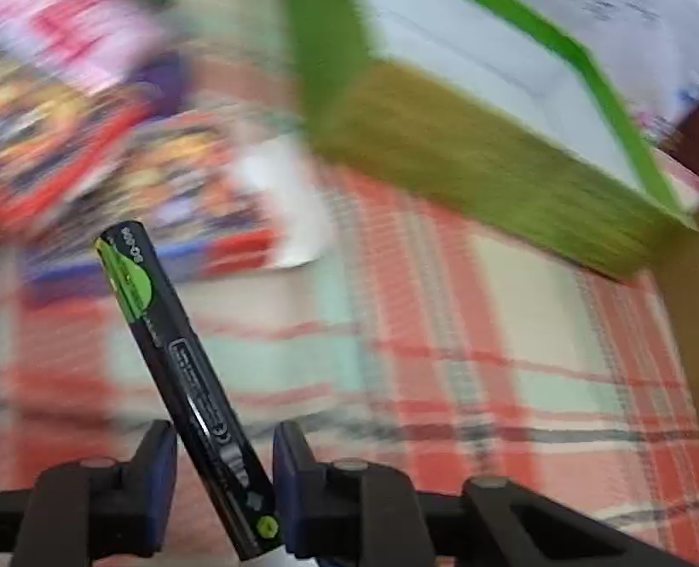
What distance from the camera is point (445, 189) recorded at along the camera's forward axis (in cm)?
33.3

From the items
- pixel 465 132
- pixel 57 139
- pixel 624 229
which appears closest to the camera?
pixel 57 139

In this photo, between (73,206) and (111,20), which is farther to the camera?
(111,20)

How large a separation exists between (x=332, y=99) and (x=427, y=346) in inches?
4.72

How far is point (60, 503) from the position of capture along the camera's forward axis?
0.263 feet

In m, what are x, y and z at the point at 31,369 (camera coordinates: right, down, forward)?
(-0.093, 0.026, 0.170)

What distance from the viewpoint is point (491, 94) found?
0.49m

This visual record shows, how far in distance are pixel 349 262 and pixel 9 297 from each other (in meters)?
0.14

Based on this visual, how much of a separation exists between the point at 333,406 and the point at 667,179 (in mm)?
331

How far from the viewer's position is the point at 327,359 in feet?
0.77

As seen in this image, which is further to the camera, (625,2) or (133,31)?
(625,2)

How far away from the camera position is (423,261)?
307 mm

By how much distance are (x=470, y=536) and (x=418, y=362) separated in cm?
17.3

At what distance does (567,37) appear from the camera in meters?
0.50

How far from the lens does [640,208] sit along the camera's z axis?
0.36 meters

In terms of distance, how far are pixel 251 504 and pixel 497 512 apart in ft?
0.21

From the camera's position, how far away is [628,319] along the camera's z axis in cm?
41.8

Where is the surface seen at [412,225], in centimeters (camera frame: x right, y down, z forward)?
(3.2, -2.9, 31.9)

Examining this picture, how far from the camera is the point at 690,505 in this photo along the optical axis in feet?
1.12

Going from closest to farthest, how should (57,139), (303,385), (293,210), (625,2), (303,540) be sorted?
(303,540) → (57,139) → (303,385) → (293,210) → (625,2)

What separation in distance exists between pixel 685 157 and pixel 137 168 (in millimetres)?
795

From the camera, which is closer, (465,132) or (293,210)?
(293,210)

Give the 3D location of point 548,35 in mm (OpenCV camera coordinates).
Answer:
(175, -205, 492)
